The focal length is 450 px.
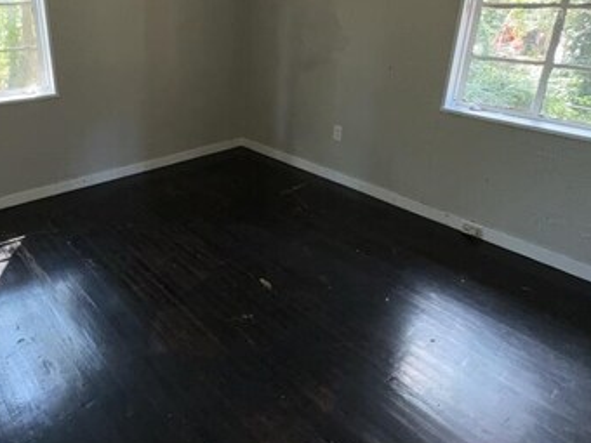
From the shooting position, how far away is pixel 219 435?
1694 mm

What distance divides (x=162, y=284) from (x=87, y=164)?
59.1 inches

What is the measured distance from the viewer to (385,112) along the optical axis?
11.0 ft

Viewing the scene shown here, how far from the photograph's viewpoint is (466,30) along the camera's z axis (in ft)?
9.39

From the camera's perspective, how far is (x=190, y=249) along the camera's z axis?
107 inches

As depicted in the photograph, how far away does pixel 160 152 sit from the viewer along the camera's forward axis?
12.4 feet

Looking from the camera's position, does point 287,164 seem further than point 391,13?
Yes

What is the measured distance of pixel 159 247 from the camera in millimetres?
2698

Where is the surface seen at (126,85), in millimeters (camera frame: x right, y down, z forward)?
(-1358, -1086, 3281)

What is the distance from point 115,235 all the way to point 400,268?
5.70 feet

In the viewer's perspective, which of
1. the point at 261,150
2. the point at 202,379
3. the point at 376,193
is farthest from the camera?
the point at 261,150

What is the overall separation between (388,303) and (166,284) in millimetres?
1159

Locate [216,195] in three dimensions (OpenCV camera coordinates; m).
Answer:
(-0.64, -0.21, 3.43)

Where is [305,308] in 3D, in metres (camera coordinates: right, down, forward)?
(0.02, 0.42, 2.38)

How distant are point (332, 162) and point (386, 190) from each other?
513 mm

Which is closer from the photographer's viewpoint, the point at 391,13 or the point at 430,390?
the point at 430,390

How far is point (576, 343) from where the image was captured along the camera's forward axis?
242 centimetres

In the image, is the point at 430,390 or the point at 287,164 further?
the point at 287,164

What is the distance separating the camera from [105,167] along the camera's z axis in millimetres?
3413

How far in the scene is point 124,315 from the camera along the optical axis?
2.15m

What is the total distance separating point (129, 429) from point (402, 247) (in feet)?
6.35

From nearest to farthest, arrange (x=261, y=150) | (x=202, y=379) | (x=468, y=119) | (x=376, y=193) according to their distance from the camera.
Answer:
(x=202, y=379) < (x=468, y=119) < (x=376, y=193) < (x=261, y=150)

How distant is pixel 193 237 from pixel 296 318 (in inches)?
36.4
